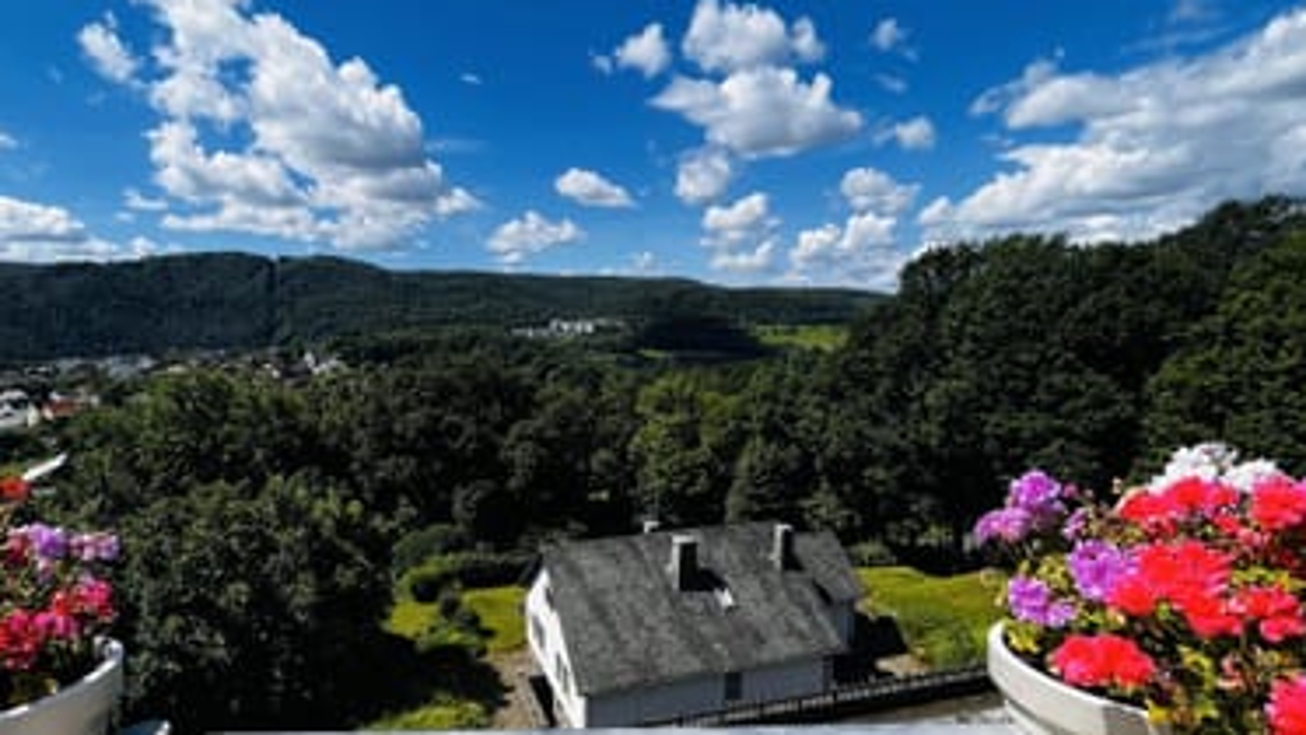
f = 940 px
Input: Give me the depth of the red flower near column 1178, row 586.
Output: That's 93.6 centimeters.
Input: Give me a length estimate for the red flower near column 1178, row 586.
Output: My estimate is 12.8 centimeters.
